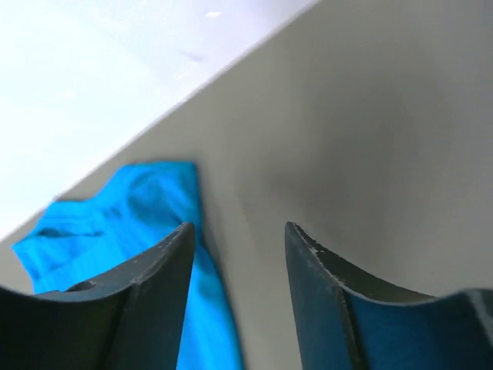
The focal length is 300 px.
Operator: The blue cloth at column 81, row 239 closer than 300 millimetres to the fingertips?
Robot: yes
